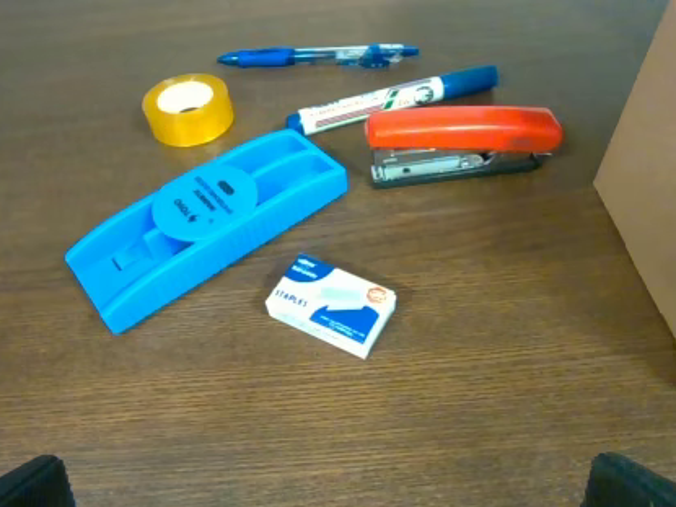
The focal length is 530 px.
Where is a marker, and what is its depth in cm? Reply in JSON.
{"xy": [429, 90], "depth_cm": 32.9}
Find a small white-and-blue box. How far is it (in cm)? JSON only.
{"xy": [324, 300], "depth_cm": 23.5}
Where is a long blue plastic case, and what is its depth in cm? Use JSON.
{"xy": [158, 250], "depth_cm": 25.6}
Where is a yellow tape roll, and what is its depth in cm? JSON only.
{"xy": [188, 105], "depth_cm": 33.8}
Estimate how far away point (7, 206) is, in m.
0.315
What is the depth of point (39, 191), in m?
0.321
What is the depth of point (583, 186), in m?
0.286
